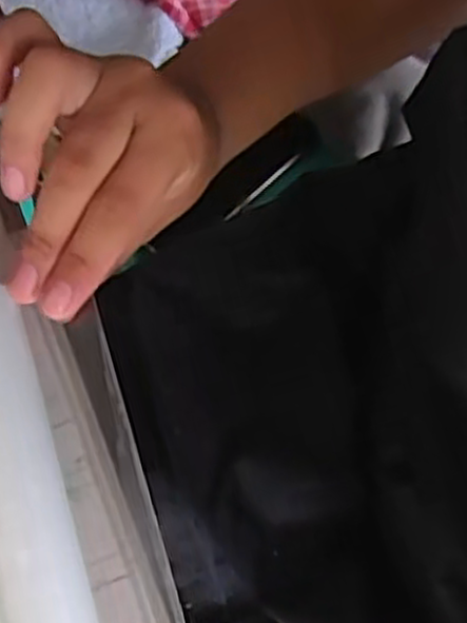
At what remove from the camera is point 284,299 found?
17.81 inches

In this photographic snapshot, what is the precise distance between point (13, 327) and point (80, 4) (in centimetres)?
39.7

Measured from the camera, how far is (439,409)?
0.33m

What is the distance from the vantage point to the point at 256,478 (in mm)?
434

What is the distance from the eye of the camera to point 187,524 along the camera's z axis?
0.46 m

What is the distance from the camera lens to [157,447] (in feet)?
1.50

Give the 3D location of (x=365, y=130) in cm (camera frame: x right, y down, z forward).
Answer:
(9.9, -13.7, 62.3)

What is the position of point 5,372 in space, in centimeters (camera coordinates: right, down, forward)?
(-7.8, 2.1, 27.0)

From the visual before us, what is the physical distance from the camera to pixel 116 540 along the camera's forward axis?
0.913 feet

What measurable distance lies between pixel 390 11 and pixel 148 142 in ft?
0.52

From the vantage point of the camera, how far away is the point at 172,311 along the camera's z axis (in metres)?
0.46

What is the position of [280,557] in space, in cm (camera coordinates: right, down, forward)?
(2.4, 12.9, 42.1)

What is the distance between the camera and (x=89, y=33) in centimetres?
59.2

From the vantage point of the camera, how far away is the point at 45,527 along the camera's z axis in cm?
25.1

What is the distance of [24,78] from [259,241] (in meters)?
0.21
